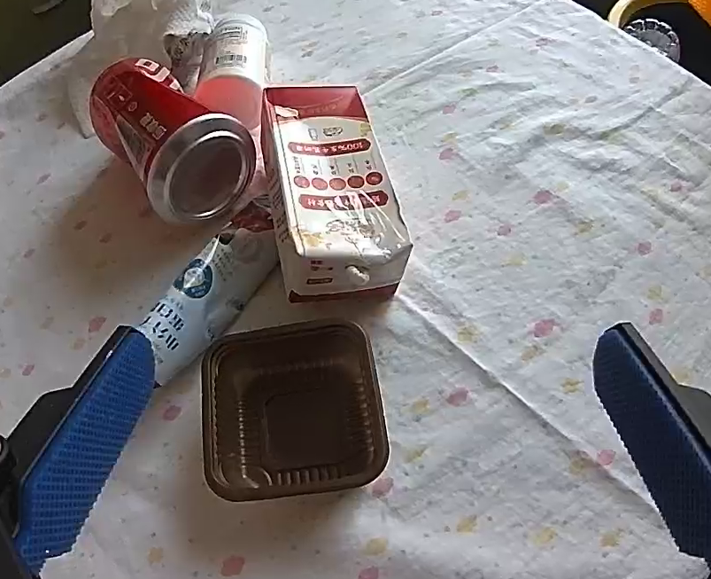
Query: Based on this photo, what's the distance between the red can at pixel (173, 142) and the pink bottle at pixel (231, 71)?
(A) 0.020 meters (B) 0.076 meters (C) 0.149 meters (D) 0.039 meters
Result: (B) 0.076 meters
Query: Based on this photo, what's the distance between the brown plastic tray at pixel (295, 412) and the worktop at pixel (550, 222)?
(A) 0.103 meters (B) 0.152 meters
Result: (B) 0.152 meters
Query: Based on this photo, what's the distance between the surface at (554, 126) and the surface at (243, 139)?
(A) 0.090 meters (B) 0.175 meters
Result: (B) 0.175 meters
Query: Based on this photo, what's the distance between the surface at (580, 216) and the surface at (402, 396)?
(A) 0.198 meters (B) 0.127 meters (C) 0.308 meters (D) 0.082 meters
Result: (B) 0.127 meters
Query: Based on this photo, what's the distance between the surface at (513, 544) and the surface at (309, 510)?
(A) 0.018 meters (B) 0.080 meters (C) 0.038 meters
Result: (B) 0.080 meters
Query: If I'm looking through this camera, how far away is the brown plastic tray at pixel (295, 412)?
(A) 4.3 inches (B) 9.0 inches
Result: (B) 9.0 inches
